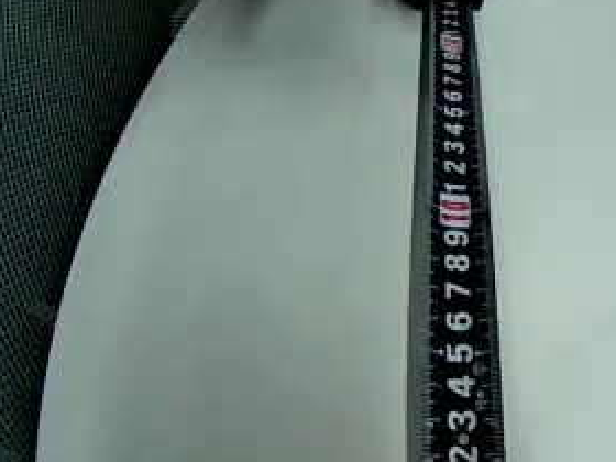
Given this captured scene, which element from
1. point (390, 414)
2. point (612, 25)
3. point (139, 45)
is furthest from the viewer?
point (139, 45)

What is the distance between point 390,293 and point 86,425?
0.133 metres

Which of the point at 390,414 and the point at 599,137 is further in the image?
the point at 599,137

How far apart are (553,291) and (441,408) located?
6.0 cm

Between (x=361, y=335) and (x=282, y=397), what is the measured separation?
0.034 meters

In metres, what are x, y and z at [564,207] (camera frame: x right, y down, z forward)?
(0.095, -0.011, 0.157)

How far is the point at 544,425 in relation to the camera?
121 mm

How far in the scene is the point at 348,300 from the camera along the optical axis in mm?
160

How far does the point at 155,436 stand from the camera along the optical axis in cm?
15.3

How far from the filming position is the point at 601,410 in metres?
0.117

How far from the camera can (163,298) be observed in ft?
0.595

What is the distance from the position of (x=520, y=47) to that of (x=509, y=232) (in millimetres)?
115

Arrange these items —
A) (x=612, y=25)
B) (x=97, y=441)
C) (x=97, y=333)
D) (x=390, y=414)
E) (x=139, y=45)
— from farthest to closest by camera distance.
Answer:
(x=139, y=45) → (x=612, y=25) → (x=97, y=333) → (x=97, y=441) → (x=390, y=414)

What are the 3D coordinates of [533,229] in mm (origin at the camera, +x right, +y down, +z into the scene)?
(81, -1, 156)

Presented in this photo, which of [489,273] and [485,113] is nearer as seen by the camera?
[489,273]

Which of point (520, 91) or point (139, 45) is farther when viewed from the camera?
point (139, 45)

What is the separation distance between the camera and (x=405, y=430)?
13.3 centimetres

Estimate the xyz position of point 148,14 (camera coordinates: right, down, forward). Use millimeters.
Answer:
(-121, -149, 291)

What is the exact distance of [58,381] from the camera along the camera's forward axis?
0.176m

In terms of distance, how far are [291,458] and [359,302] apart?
5.8cm

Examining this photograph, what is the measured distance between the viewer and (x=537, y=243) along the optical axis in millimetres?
153

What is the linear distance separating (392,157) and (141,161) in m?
0.126

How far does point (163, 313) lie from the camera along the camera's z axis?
0.583 feet
